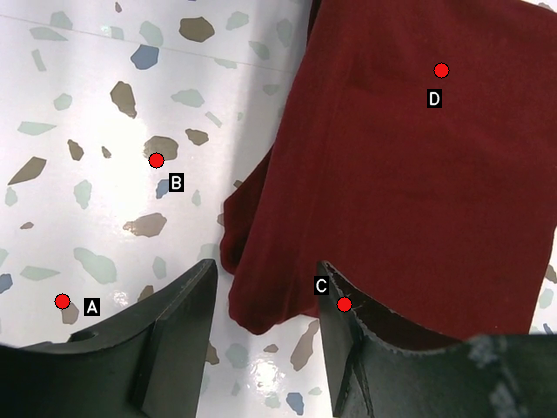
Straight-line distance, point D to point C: 0.18 metres.
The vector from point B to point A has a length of 0.08 metres.
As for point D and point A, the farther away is point D.
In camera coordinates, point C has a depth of 0.09 metres.
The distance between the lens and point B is 0.18 metres.
